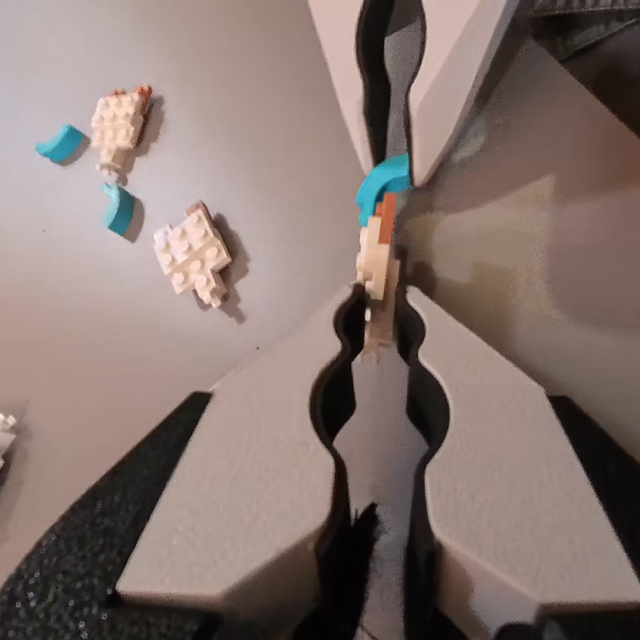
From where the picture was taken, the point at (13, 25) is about 0.387 m away.
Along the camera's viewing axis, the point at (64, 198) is 0.283 m out.
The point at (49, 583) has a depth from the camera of 0.067 m.
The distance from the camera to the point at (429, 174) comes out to 0.161 m.
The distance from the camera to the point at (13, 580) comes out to 0.068 m.
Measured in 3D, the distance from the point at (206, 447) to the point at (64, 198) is 0.237 m.
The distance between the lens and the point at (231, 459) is 0.083 m.
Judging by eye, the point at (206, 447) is 0.086 m from the camera.
